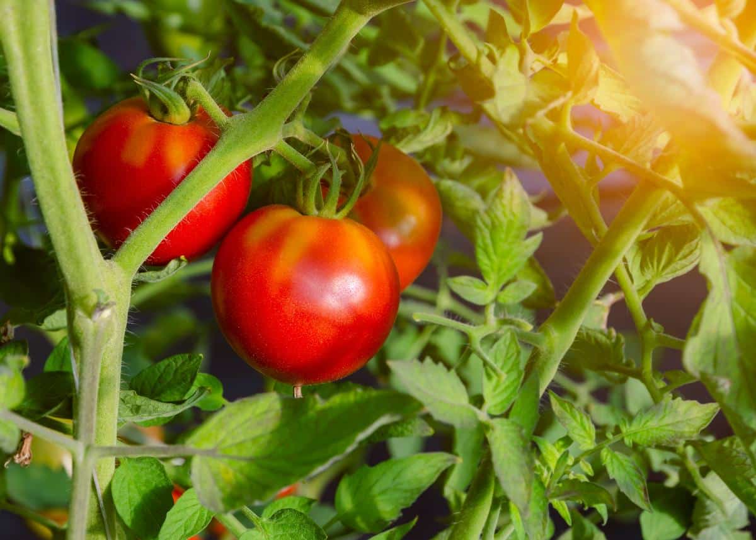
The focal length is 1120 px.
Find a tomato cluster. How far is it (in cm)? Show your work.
Pixel: (269, 249)
Edge pixels: (76, 153), (397, 304)
Size in pixels = √((397 − 76)² + (304 − 153)²) = 355 px
True size ≈ 13.6 cm
Distance from the camera = focal length × true size / size in pixels = 1120 × 13.6 / 355 = 42.9 cm
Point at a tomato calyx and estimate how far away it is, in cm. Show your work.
Pixel: (177, 86)
Edge pixels: (142, 95), (224, 74)
Size in pixels = √((224 − 142)² + (95 − 74)²) = 85 px
True size ≈ 3.3 cm
Distance from the camera = focal length × true size / size in pixels = 1120 × 3.3 / 85 = 43.5 cm
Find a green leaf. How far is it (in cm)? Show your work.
Pixel: (290, 441)
Edge pixels: (192, 475), (409, 397)
Size in pixels = √((409 − 192)² + (475 − 397)²) = 231 px
True size ≈ 7.0 cm
Distance from the camera = focal length × true size / size in pixels = 1120 × 7.0 / 231 = 33.9 cm
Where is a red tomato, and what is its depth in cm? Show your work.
Pixel: (303, 294)
Edge pixels: (215, 259), (389, 327)
Size in pixels = √((389 − 215)² + (327 − 259)²) = 187 px
True size ≈ 7.1 cm
Distance from the camera = focal length × true size / size in pixels = 1120 × 7.1 / 187 = 42.5 cm
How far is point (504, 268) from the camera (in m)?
0.383
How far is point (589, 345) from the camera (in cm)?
44.1
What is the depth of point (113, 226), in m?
0.432
